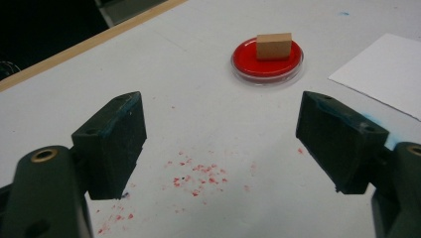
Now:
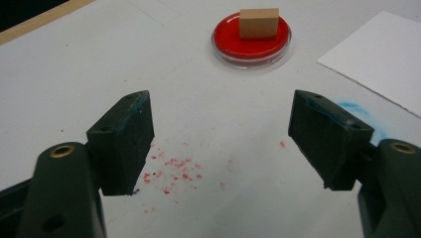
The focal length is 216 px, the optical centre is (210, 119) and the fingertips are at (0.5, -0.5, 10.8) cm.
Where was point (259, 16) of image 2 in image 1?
[274, 40]
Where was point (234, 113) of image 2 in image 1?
[254, 124]
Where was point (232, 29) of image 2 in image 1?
[250, 51]
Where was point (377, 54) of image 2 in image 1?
[384, 70]
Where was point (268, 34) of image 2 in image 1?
[282, 55]
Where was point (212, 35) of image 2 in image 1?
[232, 57]
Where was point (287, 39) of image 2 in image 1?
[299, 59]
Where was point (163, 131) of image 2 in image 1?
[189, 141]
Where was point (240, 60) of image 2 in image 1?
[257, 78]
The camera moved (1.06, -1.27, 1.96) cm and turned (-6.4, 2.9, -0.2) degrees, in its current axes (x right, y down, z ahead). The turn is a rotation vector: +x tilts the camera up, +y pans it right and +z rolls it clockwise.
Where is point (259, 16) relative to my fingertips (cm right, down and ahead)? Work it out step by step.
Match in image 1: (274, 40)
Lens distortion: small
With the camera's turn undone = (274, 40) rotated by (6.4, -2.9, 0.2) degrees = (265, 13)
Parallax in x = 265 - 259 = 6 px, too small to triangulate
Depth ≈ 19.6 cm
Right of the camera = (x - centre x) · depth / focal length = (259 - 210) · 19.6 / 216 = 4.4 cm
Down from the camera = (y - centre y) · depth / focal length = (16 - 119) · 19.6 / 216 = -9.3 cm
Offset = (right, down, depth) - fingertips = (4.4, -9.3, 19.6) - (0.5, -0.5, 10.8) = (3.9, -8.8, 8.8) cm
Between the fingers? no
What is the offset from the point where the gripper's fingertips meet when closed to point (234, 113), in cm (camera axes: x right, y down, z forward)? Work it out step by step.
Match in image 1: (254, 124)
Lens distortion: small
With the camera's turn undone = (254, 124) rotated by (6.4, -2.9, 0.2) degrees = (243, 100)
Parallax in y = 100 - 113 = -13 px
Pixels from centre = 100 - 119 = -19 px
Depth = (focal length · move down - pixels from centre · move ahead) / parallax = (216 · (-1.27) - (-19) · 1.96) / (-13) = (-274.32 - (-37.24)) / (-13) = -237.08 / (-13) = 18.2 cm
Right of the camera = (x - centre x) · depth / focal length = (234 - 210) · 18.2 / 216 = 2.0 cm
Down from the camera = (y - centre y) · depth / focal length = (113 - 119) · 18.2 / 216 = -0.5 cm
Offset = (right, down, depth) - fingertips = (2.0, -0.5, 18.2) - (0.5, -0.5, 10.8) = (1.5, 0.0, 7.4) cm
Between the fingers? no
